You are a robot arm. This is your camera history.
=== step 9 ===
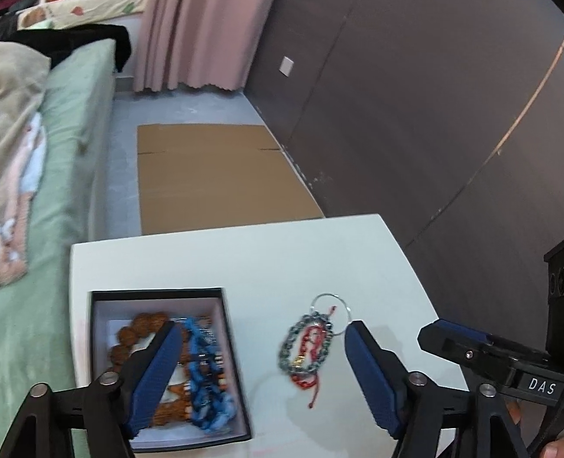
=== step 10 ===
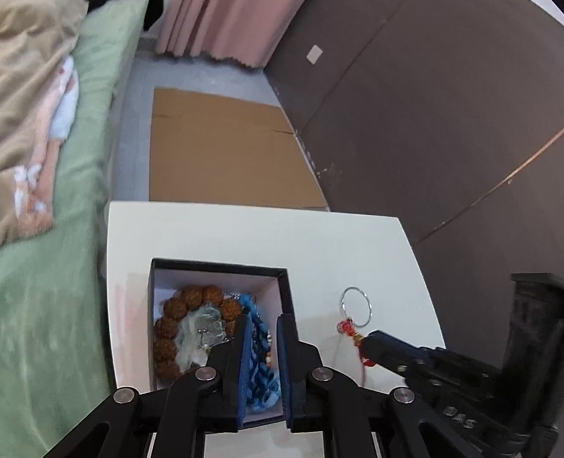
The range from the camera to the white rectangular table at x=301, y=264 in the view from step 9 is thirty-one centimetres.
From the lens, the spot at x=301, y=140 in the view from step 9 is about one hundred sixteen centimetres away.
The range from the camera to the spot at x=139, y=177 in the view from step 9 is eighty-nine centimetres.
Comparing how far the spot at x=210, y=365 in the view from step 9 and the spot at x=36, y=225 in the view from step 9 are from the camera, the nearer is the spot at x=210, y=365 in the view from step 9.
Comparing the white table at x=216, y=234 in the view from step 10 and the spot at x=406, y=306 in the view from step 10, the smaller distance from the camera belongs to the white table at x=216, y=234 in the view from step 10.
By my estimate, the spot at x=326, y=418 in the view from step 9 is twenty-one centimetres from the camera.
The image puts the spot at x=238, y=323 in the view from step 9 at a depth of twenty-four centimetres.
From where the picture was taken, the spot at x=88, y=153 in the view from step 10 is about twenty-five centimetres away.
